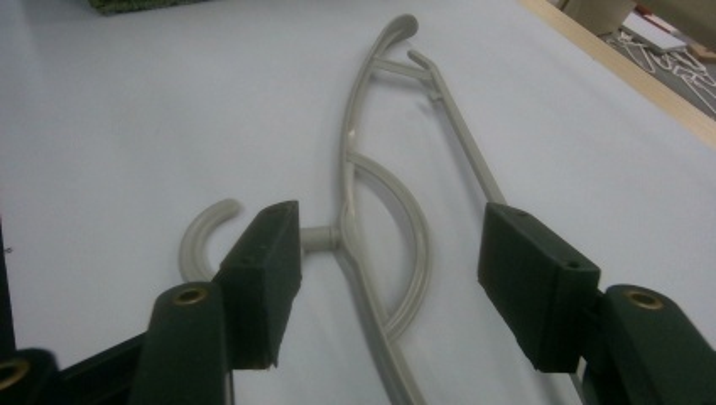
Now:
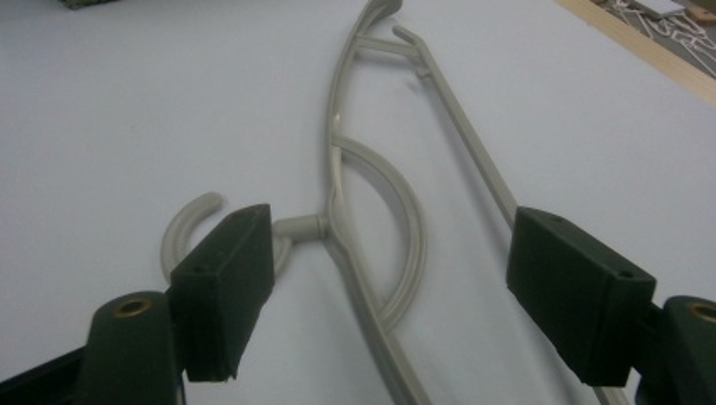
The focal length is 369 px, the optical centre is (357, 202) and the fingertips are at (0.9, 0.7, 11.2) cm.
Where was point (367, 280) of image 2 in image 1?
[374, 292]
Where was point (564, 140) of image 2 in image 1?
[565, 168]
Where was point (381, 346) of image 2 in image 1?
[385, 355]
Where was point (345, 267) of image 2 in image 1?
[354, 279]
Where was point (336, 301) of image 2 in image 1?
[344, 311]
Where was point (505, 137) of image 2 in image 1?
[510, 162]
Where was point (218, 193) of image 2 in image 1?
[235, 199]
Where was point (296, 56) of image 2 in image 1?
[315, 73]
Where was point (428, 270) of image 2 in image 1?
[431, 286]
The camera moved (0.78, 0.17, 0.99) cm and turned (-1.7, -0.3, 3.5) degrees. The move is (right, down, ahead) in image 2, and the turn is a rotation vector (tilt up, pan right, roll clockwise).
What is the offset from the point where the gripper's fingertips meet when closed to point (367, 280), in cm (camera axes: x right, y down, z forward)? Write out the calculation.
Same point in image 1: (374, 292)
Lens distortion: small
Corrected for the turn = (374, 292) rotated by (1.7, 0.3, -3.5) degrees = (381, 279)
Parallax in x = 381 − 367 = 14 px
Pixels from centre = 381 − 357 = 24 px
Depth = (focal length × move right − pixels from centre × move ahead) / parallax = (369 × 0.78 − 24 × 0.99) / 14 = (287.82 − 23.76) / 14 = 264.06 / 14 = 18.9 cm
Right of the camera = (x − centre x) × depth / focal length = (367 − 357) × 18.9 / 369 = 0.5 cm
Down from the camera = (y − centre y) × depth / focal length = (280 − 202) × 18.9 / 369 = 4.0 cm
Offset = (right, down, depth) − fingertips = (0.5, 4.0, 18.9) − (0.9, 0.7, 11.2) = (-0.4, 3.3, 7.7) cm
Would the fingertips close on that exact spot? no
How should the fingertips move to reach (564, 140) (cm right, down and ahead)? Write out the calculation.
Same point in image 1: (565, 168)
Lens distortion: small
Corrected for the turn = (565, 168) rotated by (1.7, 0.3, -3.5) degrees = (566, 144)
Parallax in y = 144 − 140 = 4 px, too small to triangulate
Estimated depth ≈ 26.6 cm
Right of the camera ≈ 15.1 cm
Down from the camera ≈ -4.5 cm
Offset = (right, down, depth) − fingertips = (15.1, -4.5, 26.6) − (0.9, 0.7, 11.2) = (14.2, -5.2, 15.4) cm
Would the fingertips close on that exact spot? no
